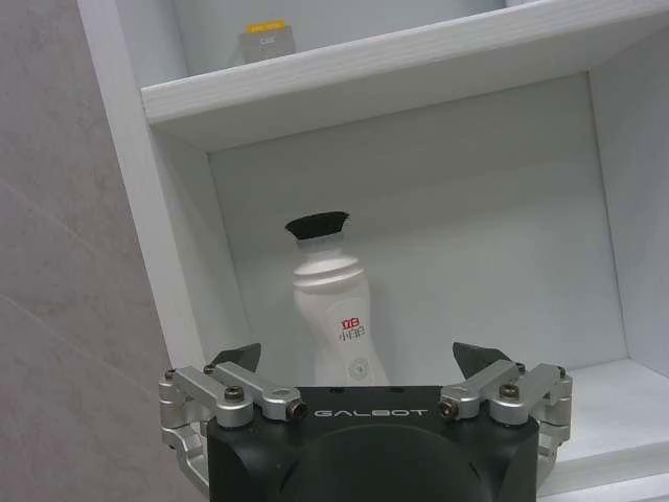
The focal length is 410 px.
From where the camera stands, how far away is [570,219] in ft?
0.965

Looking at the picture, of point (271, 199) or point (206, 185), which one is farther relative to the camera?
point (271, 199)

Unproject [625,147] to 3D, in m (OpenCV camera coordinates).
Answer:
(0.183, -0.069, 0.259)

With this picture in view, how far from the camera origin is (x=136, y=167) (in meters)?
0.189

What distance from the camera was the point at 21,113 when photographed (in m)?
0.281

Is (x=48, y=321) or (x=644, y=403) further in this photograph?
(x=48, y=321)

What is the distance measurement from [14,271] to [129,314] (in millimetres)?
87

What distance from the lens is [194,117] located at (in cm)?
19.9

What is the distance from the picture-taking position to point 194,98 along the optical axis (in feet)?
0.631

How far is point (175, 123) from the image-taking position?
0.201 metres

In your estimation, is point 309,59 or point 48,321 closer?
point 309,59

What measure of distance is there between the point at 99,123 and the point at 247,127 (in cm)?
12.4

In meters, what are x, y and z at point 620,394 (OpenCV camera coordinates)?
(0.181, 0.088, 0.261)

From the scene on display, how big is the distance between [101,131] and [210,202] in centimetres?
10.0

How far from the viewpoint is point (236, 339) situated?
0.257 m

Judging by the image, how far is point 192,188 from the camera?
23.5 centimetres

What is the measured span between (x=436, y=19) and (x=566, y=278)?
0.662ft

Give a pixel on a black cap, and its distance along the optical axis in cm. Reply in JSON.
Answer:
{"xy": [318, 226], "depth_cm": 22.2}
